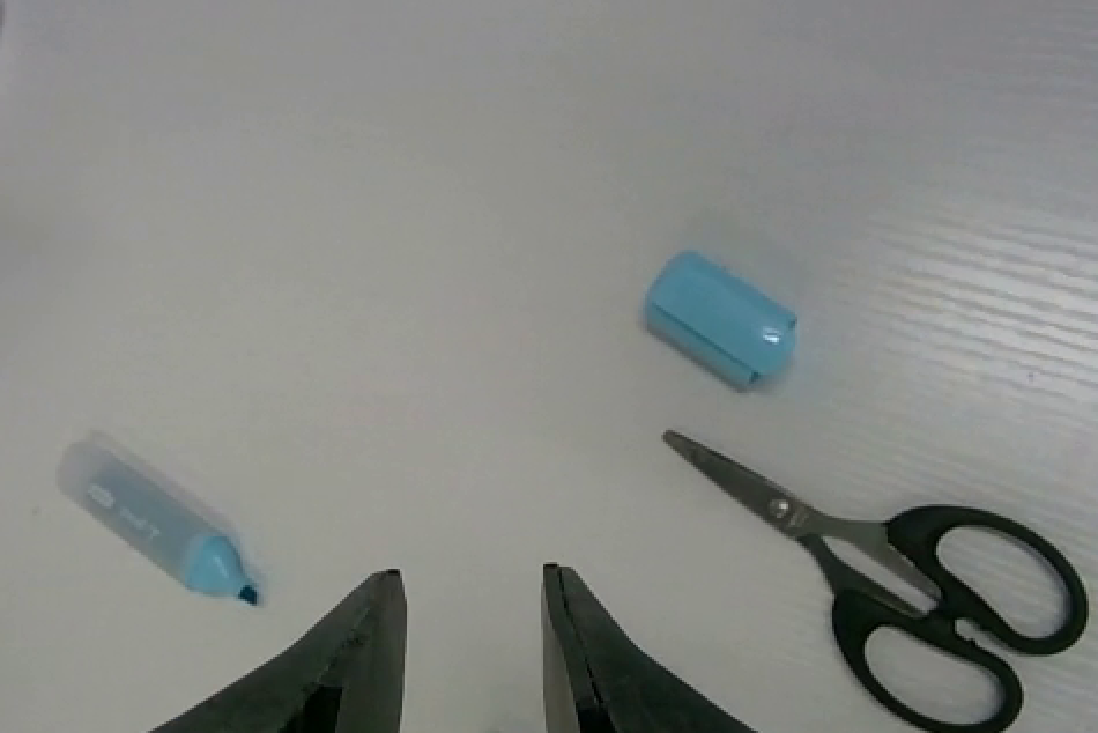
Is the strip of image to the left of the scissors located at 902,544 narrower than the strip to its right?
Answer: no
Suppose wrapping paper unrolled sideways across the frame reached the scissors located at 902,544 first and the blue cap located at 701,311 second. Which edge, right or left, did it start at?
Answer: right
